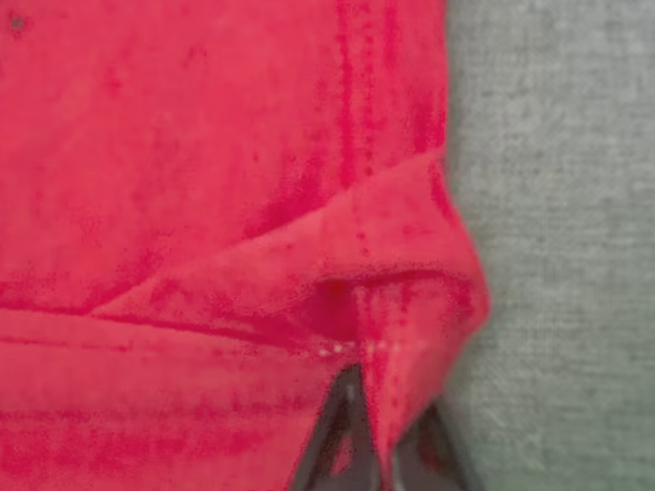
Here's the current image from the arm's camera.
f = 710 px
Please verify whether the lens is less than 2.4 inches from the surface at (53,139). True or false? False
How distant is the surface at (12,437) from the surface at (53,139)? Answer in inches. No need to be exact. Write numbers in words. Two inches
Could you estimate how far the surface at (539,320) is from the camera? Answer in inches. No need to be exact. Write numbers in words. Four inches
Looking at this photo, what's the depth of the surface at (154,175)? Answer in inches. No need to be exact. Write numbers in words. Five inches
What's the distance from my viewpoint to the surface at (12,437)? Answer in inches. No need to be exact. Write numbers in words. Four inches
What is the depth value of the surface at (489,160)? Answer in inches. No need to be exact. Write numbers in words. Four inches
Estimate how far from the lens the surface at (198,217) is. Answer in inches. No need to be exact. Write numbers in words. Four inches
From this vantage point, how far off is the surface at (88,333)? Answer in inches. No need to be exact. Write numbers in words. Four inches
